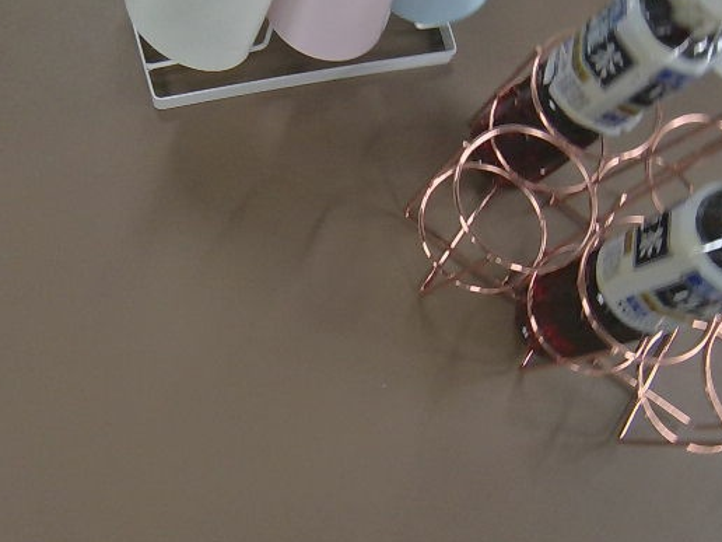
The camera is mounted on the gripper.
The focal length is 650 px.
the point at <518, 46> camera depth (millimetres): 577
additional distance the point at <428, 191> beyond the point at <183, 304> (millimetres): 75
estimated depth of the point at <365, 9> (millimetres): 356
